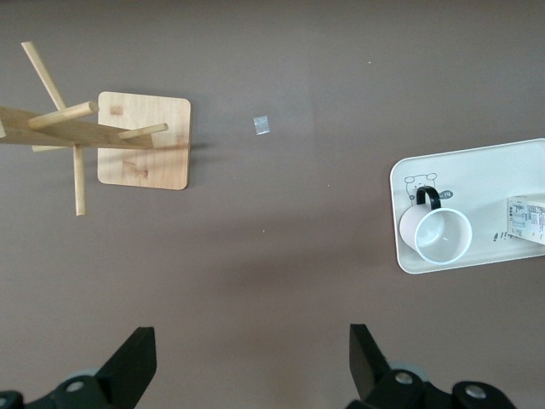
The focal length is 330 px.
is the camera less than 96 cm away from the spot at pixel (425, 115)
yep
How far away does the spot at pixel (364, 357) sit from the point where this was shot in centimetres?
Estimated at 12 cm.
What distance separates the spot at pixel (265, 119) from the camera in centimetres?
It's roughly 58 cm from the lens.
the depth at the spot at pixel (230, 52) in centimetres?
57 cm from the camera.
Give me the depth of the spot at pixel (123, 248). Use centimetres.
The depth is 62 cm.
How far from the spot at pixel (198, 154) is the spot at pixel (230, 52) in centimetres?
It comes to 18 cm.
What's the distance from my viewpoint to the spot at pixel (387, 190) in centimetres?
The camera is 61 cm from the spot at pixel (387, 190).
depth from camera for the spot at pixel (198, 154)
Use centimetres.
Close to 59 cm.
